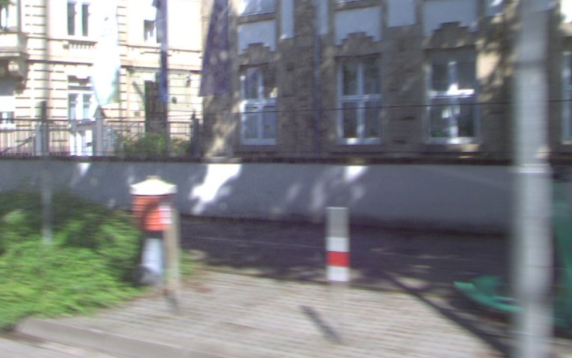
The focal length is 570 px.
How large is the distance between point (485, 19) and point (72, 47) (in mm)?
17296

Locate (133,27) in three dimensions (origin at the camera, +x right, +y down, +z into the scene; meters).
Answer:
(-6.85, -6.51, 25.31)

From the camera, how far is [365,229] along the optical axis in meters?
8.67

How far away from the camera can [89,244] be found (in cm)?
580

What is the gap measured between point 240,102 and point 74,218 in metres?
11.3

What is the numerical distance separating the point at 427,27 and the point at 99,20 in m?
15.7

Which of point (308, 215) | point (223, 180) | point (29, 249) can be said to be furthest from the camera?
point (223, 180)

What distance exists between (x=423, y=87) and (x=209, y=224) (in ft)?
23.9

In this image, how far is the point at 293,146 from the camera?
16.1m

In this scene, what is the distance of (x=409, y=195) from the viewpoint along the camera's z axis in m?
8.39

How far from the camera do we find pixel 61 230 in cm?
583

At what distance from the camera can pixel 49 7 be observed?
18.3ft

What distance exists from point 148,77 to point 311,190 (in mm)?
18540

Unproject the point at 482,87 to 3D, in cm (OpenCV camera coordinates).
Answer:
(462, -209, 1360)

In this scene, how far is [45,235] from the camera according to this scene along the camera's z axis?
227 inches

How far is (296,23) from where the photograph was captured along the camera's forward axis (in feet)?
51.6

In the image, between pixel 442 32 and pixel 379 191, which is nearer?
pixel 379 191

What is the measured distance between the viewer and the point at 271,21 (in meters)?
16.3

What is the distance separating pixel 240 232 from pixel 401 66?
7588 millimetres

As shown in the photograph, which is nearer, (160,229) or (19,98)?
(160,229)

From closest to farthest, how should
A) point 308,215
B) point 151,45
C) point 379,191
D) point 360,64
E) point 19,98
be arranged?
point 379,191, point 308,215, point 360,64, point 19,98, point 151,45

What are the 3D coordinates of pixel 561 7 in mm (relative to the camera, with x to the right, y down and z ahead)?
(6097, -3657, 12693)

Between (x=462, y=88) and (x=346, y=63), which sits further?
(x=346, y=63)
